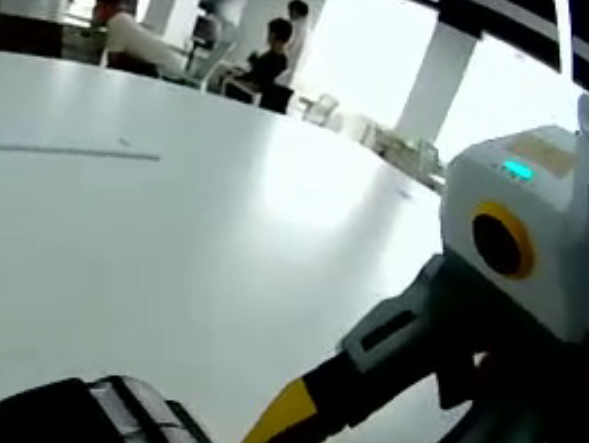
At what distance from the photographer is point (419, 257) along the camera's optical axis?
70.9 cm

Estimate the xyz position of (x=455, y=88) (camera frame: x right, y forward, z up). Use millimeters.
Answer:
(2089, 5558, 1623)

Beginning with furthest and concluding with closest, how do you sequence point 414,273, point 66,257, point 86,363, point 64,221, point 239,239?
point 414,273 > point 239,239 > point 64,221 > point 66,257 > point 86,363

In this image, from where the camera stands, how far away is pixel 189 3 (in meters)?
5.679

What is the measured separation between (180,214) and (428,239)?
0.580 meters

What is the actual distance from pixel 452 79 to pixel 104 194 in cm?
591.0

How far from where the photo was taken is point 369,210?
0.832 meters

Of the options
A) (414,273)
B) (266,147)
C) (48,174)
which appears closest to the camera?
(48,174)

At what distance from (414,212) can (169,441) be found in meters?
1.016

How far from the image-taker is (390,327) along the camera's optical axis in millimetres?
209

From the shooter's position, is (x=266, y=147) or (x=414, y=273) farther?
(x=266, y=147)

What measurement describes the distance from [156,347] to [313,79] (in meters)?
6.451

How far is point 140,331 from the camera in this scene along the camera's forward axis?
0.241 metres

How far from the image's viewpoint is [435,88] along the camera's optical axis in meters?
5.683

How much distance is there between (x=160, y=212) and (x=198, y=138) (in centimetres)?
35.0

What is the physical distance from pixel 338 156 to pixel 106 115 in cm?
75.6

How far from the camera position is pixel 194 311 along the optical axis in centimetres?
28.5

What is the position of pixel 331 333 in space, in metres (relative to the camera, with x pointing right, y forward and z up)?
(0.030, 0.352, -0.082)

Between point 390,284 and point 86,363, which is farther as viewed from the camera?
point 390,284

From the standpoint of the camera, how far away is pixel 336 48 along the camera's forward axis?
20.557 ft

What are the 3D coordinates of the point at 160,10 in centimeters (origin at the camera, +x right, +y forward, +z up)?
(-152.0, 563.2, 278.7)

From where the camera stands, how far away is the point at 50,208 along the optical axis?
31.3cm

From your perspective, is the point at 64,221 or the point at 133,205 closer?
the point at 64,221
